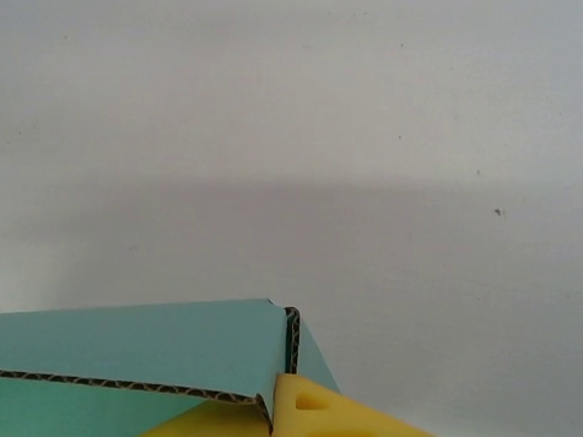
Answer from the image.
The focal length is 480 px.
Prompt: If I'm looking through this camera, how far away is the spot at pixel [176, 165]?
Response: Its depth is about 0.247 meters.

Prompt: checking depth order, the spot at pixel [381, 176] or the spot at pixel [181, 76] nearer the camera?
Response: That would be the spot at pixel [381, 176].

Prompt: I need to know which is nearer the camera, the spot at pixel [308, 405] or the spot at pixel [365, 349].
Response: The spot at pixel [308, 405] is in front.

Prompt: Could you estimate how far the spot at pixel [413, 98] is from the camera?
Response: About 0.239 meters from the camera.

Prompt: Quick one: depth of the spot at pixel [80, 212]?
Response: About 0.245 meters from the camera.

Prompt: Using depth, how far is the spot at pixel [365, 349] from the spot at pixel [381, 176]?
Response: Straight line: 0.079 meters.

